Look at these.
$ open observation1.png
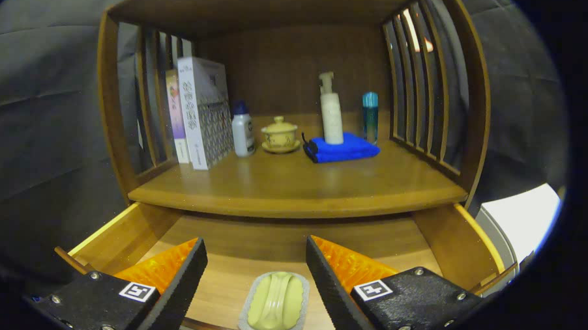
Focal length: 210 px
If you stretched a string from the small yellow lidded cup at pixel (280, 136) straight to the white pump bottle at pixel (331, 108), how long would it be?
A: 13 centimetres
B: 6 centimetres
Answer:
A
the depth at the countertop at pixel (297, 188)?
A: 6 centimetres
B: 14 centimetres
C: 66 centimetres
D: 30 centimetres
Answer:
D
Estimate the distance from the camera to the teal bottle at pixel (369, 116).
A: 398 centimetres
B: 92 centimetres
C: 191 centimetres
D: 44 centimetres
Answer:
D
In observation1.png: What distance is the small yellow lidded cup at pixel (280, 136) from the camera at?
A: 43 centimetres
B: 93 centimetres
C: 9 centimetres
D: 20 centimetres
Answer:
A
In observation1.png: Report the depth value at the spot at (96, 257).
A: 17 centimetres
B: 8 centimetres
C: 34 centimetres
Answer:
A
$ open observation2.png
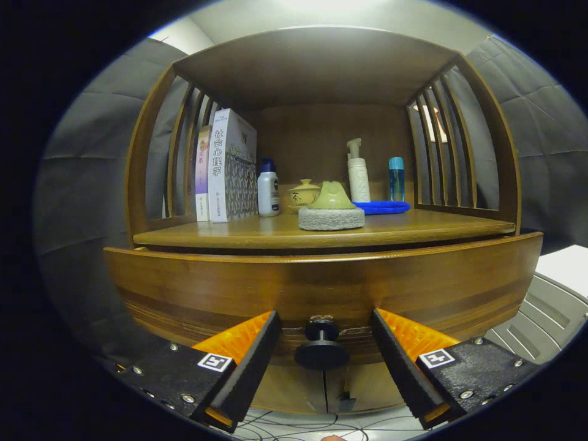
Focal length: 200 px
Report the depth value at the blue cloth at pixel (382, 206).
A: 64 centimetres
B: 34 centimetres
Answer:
B
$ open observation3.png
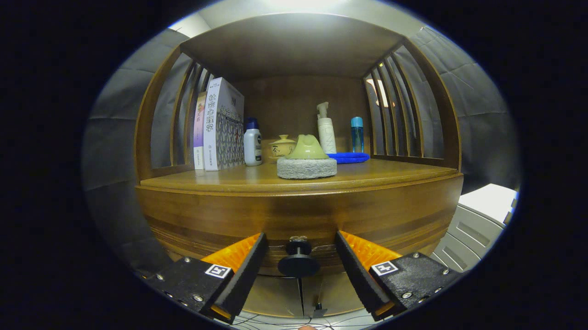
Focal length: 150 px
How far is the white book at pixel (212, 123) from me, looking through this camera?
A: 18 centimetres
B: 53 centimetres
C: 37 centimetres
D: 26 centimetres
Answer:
D
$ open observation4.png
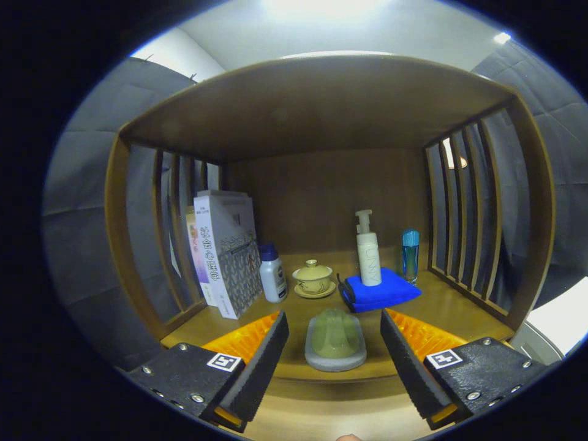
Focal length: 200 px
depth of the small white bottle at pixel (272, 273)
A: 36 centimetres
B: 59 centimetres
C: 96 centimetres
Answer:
A
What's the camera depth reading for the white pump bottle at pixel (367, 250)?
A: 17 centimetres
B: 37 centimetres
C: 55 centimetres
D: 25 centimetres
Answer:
B
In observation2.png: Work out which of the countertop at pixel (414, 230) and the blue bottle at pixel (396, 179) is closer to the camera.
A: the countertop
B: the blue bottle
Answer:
A
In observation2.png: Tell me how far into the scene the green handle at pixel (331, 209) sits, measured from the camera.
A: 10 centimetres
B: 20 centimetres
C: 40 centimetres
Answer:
B
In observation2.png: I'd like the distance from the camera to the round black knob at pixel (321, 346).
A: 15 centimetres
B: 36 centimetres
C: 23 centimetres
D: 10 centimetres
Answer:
D
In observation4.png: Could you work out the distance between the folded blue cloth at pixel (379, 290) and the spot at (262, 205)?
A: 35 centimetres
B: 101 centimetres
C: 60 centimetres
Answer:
A
